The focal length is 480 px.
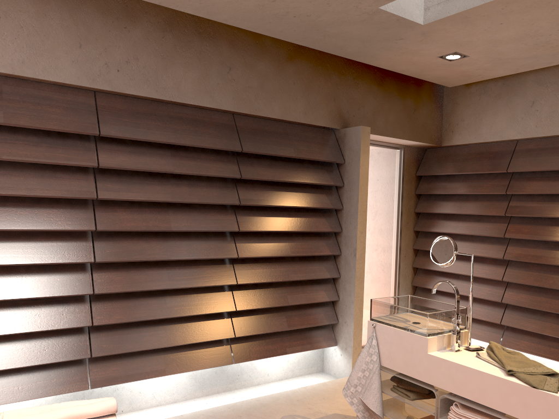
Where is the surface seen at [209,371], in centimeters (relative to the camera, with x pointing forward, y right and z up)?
(353, -51, -118)

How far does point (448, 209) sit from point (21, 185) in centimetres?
367

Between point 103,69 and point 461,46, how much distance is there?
2402 millimetres

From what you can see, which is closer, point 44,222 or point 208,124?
point 44,222

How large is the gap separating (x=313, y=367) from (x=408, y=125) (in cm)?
236

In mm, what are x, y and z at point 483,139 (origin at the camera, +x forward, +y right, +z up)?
(4467, 1886, 642)

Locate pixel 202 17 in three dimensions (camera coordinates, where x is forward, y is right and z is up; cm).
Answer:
(332, -53, 131)

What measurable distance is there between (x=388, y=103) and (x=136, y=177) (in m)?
2.43

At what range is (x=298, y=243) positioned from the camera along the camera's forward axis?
3806mm

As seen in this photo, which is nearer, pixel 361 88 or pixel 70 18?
pixel 70 18

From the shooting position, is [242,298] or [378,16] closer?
[378,16]

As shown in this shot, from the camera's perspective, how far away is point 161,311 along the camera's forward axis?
124 inches

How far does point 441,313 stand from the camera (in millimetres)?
2540

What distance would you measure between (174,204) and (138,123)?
575 mm

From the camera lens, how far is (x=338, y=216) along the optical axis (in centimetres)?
405

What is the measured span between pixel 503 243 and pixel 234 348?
99.6 inches

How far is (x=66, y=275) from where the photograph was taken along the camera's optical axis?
2.84m

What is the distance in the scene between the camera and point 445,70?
13.0 ft

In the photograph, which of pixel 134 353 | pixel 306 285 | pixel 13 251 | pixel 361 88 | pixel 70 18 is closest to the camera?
pixel 13 251

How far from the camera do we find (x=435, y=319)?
2.51 m

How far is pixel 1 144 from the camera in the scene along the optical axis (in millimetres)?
2619

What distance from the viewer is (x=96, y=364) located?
296 centimetres

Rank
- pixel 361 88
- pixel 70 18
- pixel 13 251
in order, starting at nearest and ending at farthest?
pixel 13 251, pixel 70 18, pixel 361 88
